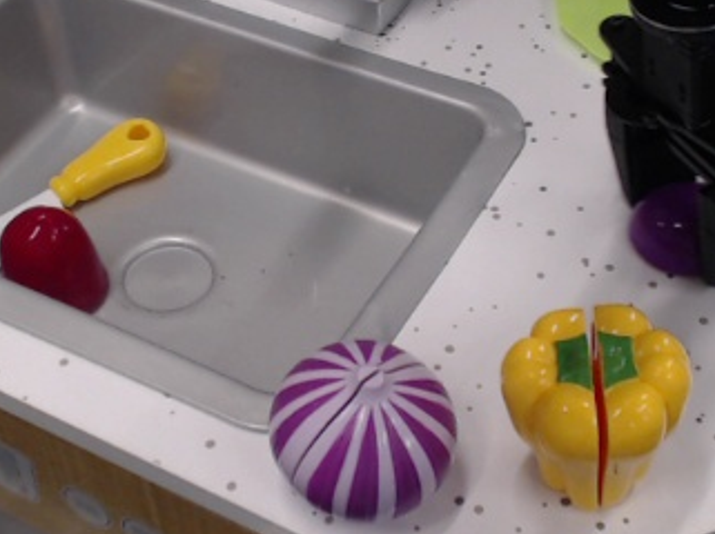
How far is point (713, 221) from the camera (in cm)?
43.4
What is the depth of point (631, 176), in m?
0.483
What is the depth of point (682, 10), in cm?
39.6
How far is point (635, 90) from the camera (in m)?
0.462
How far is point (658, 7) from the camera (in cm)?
39.9
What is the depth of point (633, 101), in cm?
46.5
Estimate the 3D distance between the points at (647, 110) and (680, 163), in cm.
3.7
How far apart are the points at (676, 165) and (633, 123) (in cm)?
3.7
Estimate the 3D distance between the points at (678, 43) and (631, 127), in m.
0.063
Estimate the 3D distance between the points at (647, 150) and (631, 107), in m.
0.022
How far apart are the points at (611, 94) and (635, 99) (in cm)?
0.8
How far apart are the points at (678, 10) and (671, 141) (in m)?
0.072
